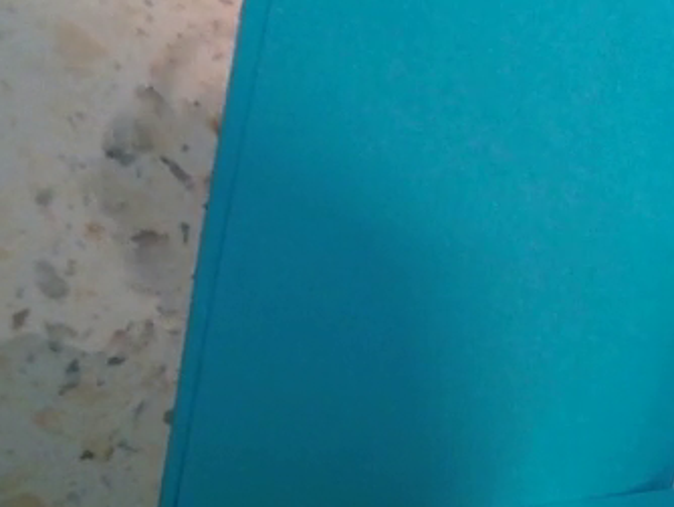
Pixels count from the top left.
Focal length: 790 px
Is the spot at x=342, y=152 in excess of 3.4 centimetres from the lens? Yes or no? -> yes
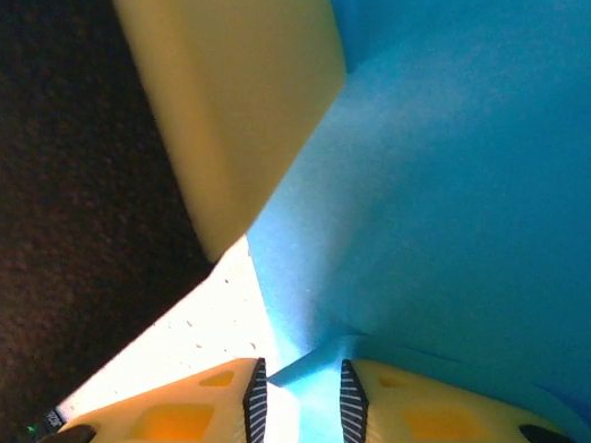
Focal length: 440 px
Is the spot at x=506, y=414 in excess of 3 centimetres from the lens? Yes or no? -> yes
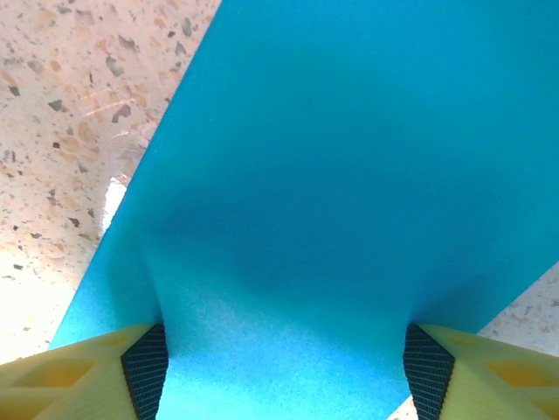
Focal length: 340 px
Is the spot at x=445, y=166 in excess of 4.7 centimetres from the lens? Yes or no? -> yes
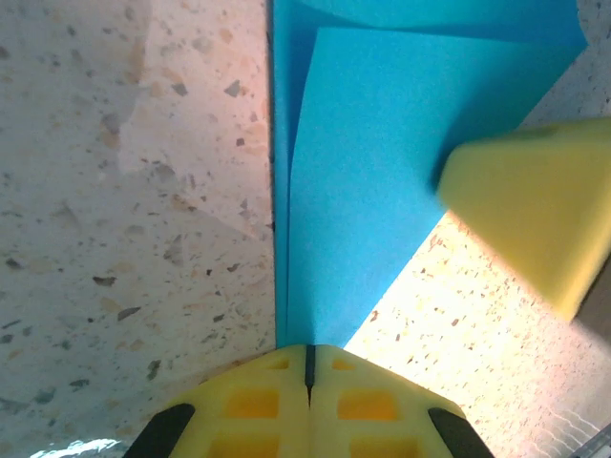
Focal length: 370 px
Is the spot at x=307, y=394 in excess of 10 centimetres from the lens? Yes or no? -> no
